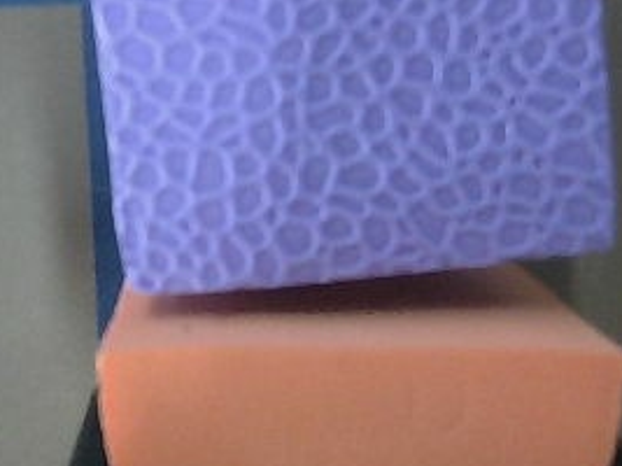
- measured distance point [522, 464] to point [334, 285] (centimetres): 3.5
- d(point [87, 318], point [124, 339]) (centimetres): 6.9
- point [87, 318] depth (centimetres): 19.3
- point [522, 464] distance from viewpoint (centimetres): 12.6
